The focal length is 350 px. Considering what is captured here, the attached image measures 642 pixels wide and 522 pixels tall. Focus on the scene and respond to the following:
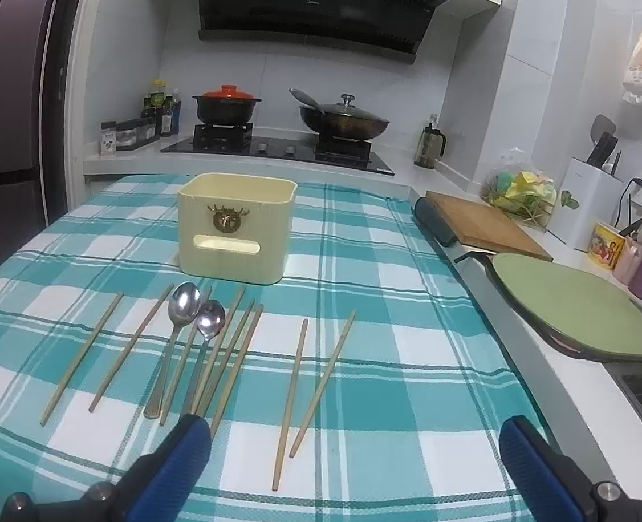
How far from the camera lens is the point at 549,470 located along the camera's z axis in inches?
2.67

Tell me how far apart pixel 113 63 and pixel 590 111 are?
150.6cm

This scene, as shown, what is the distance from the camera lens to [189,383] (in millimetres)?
312

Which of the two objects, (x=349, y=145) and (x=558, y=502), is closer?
(x=558, y=502)

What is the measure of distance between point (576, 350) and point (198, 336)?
0.46 meters

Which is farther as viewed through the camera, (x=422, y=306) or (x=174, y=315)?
(x=422, y=306)

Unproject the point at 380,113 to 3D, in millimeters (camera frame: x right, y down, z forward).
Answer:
(238, -641, 1406)

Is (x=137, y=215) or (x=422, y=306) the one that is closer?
(x=422, y=306)

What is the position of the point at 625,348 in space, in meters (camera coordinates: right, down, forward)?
(0.426, 0.105, 0.343)

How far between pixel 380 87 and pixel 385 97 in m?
0.05

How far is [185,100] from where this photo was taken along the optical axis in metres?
1.35

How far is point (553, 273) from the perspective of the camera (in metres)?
0.53

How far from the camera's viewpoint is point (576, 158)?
0.78 metres

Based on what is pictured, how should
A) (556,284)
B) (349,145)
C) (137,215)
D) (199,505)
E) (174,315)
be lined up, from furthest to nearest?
(349,145) → (137,215) → (556,284) → (174,315) → (199,505)

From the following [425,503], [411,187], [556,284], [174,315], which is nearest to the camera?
[425,503]

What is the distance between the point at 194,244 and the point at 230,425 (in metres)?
0.27

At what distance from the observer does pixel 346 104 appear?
114.3cm

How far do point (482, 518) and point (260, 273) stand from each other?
40.2 centimetres

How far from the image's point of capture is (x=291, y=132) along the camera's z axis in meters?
1.44

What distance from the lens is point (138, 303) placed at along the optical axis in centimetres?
41.6

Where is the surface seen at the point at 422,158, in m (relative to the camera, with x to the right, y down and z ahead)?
(0.407, -0.435, 1.372)

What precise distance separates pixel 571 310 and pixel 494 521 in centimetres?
34.1

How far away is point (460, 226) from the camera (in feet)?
2.08
